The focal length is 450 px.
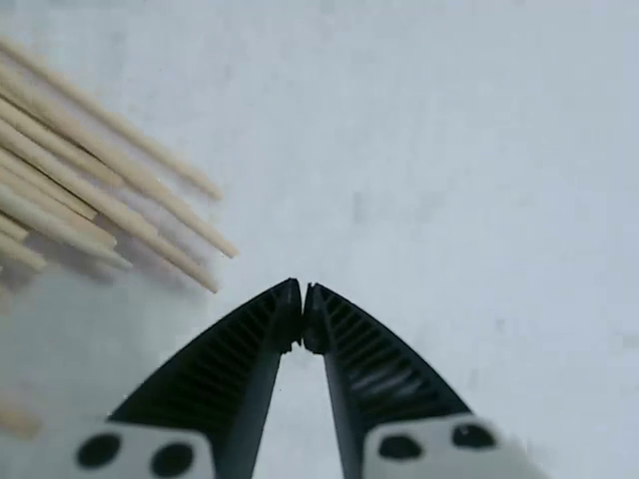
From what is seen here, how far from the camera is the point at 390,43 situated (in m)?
0.234

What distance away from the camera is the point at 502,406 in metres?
0.222

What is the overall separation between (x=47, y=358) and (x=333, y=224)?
11.8cm

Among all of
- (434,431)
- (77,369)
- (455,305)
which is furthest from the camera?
(455,305)

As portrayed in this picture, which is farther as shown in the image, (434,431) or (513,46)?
(513,46)

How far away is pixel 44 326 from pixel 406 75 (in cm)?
19.8

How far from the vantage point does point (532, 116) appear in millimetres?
274

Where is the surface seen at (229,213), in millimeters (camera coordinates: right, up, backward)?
(-41, 11, -182)

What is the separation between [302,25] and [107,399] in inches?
6.98

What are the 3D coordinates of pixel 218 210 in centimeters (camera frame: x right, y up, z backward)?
(-4.5, 1.2, -18.1)

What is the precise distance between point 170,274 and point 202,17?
110mm

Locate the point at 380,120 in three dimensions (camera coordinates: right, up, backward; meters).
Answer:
(0.026, 0.059, -0.223)

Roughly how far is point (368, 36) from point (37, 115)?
15.3 centimetres

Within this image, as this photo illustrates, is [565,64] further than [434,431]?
Yes

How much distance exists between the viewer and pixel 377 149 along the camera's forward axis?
0.220m

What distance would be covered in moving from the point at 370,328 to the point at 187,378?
0.044m

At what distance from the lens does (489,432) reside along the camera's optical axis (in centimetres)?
8.0

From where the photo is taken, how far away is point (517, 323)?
0.237 m

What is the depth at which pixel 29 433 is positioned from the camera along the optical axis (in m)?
0.139

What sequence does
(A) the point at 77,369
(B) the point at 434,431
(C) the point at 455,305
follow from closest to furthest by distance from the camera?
(B) the point at 434,431
(A) the point at 77,369
(C) the point at 455,305

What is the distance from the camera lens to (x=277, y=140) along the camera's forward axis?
0.194m

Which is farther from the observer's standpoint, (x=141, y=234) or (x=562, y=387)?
(x=562, y=387)

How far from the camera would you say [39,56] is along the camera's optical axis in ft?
0.532
